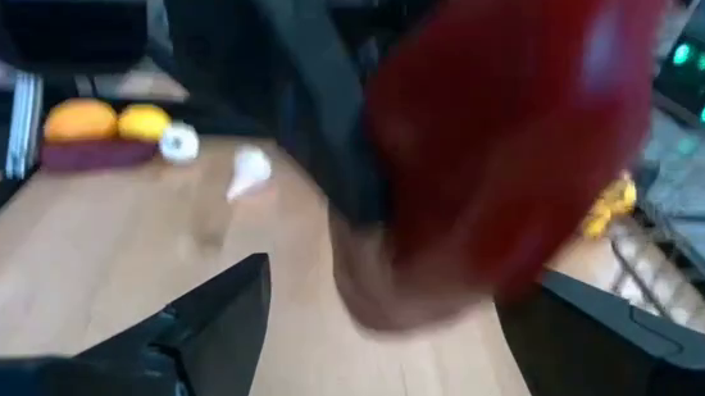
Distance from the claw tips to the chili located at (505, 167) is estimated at 54 mm.
